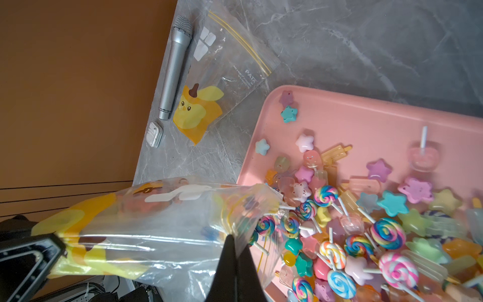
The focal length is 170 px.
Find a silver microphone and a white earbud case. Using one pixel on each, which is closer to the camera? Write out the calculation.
Silver microphone: at (176, 68), depth ≈ 42.0 cm
White earbud case: at (154, 135), depth ≈ 47.6 cm
Compare the depths: 42.0 < 47.6
Answer: silver microphone
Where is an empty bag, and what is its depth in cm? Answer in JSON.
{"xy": [222, 78], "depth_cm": 29.4}
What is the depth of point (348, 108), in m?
0.208
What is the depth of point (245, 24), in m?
0.329
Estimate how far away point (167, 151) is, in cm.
45.7
